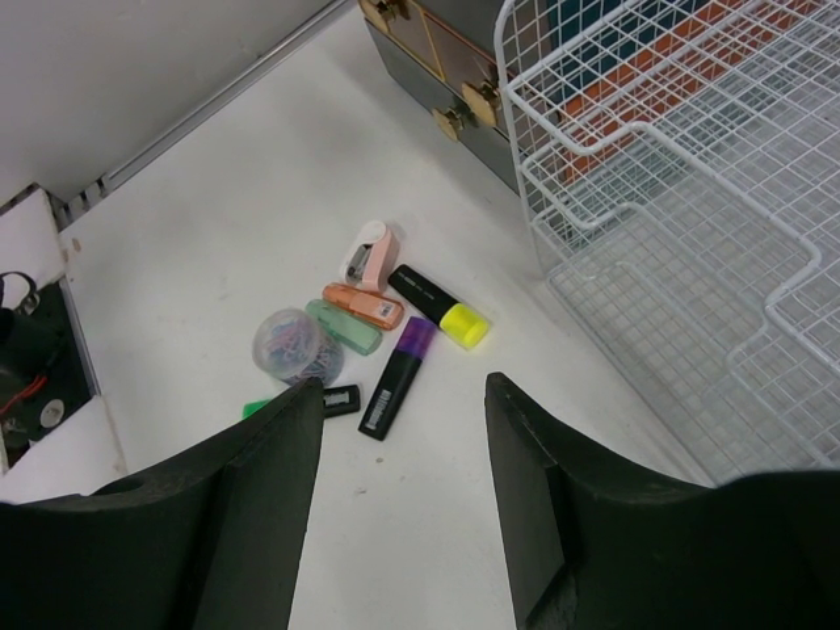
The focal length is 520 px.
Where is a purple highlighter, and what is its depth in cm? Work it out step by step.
Position in the image: (407, 357)
Endpoints: (368, 435), (426, 319)
Apparent size = √((426 - 368)² + (435 - 319)²) = 130 px
Actual size ≈ 10.5 cm
Distance from the camera = focal length × actual size / apparent size = 520 × 10.5 / 130 = 42.0 cm
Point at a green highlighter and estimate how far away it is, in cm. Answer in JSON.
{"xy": [351, 331], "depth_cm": 45.3}
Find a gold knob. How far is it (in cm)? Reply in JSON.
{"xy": [482, 99], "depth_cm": 36.3}
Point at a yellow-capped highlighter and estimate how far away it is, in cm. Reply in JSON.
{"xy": [453, 315], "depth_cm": 42.5}
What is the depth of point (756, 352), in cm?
35.4
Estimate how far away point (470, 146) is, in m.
0.501
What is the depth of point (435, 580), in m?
0.356
